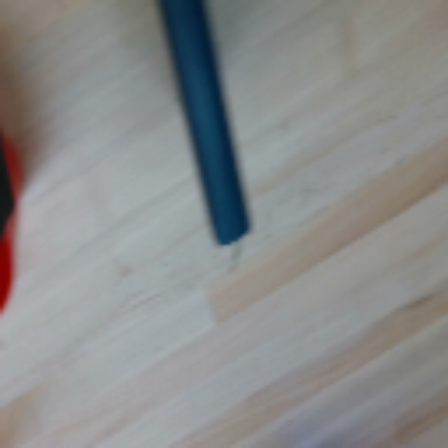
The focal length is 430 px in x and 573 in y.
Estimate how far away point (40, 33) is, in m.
0.289
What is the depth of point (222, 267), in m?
0.373
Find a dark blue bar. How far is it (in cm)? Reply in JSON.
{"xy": [204, 113], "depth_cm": 18.7}
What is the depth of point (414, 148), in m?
0.372
